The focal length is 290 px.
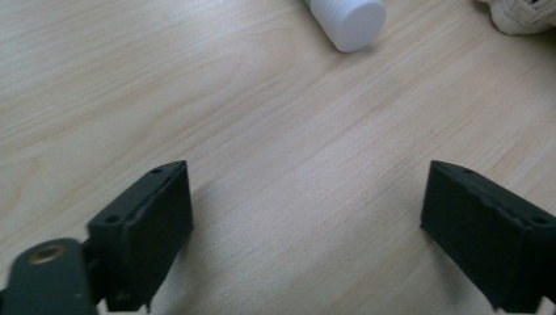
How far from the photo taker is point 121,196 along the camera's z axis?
0.229 feet

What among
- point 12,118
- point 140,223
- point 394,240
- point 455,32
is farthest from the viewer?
point 455,32

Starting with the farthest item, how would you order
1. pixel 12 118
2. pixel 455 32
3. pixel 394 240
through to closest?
pixel 455 32 > pixel 12 118 > pixel 394 240

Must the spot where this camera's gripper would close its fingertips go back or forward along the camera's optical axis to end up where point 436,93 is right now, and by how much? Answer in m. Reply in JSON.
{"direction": "forward", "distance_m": 0.018}

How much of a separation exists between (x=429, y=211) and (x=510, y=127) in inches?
2.84

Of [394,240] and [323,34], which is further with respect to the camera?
[323,34]

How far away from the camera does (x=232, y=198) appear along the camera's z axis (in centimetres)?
11.0

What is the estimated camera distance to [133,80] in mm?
135

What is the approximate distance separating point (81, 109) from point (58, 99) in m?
0.014

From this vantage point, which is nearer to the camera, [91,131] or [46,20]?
[91,131]

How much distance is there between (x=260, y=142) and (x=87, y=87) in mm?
88

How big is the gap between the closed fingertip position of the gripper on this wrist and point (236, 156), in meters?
0.028

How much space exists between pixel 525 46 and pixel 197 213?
17.9 centimetres

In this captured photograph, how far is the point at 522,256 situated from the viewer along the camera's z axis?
0.191ft

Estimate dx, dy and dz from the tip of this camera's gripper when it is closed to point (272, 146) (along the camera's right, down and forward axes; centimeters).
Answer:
(-1.2, -1.2, 0.6)

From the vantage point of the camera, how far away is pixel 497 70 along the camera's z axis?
137 mm

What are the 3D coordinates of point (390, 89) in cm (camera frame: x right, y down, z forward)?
(5.2, -3.2, 13.3)

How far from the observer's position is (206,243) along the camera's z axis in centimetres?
10.3

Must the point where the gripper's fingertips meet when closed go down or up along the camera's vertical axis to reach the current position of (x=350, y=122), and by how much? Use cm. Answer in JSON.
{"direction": "up", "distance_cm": 2.3}

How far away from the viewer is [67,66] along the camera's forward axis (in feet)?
0.457

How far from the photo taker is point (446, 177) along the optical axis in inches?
3.11

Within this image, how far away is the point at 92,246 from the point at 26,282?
0.011 meters

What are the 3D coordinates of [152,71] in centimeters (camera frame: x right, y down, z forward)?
(-6.1, -4.2, 13.7)

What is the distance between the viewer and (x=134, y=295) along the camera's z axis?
0.207 ft

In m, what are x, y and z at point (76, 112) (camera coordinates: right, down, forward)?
(-0.091, -0.021, 0.127)

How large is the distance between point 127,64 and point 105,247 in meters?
0.109

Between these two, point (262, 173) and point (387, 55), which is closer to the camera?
point (262, 173)
